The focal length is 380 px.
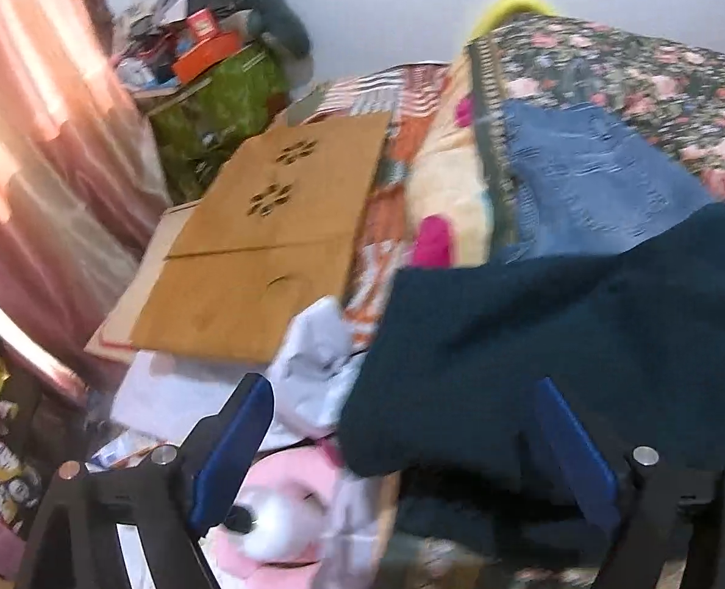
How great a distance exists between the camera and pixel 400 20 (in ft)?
3.764

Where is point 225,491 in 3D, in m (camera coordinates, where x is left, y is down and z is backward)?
(0.034, 0.047, -0.077)

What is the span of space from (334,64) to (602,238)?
1.432 metres

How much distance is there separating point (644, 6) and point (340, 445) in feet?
5.512

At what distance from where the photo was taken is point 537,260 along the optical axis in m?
0.235

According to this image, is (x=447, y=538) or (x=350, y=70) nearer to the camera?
(x=447, y=538)

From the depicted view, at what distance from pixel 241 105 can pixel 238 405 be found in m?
1.305

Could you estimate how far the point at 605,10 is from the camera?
34.33 inches

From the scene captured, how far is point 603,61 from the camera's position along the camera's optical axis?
43.2 centimetres

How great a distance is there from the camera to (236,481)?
0.273ft

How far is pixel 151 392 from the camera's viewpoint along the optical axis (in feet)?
1.667

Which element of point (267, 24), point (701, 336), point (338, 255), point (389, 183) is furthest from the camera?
point (267, 24)

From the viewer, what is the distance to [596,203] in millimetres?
323

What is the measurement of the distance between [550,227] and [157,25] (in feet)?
5.418

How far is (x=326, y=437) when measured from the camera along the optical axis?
0.346 m

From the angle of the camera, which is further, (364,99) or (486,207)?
(364,99)

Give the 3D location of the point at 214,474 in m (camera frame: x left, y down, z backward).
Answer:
(0.035, 0.041, -0.074)

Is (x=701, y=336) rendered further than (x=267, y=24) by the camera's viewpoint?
No

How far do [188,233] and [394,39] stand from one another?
117.4 centimetres

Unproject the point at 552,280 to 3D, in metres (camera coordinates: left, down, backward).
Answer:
(-0.123, -0.009, -0.222)

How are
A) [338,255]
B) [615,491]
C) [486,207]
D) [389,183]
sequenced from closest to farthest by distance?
[615,491], [486,207], [338,255], [389,183]

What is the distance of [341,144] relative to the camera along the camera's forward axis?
0.599m

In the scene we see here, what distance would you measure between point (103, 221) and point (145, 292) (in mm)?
596
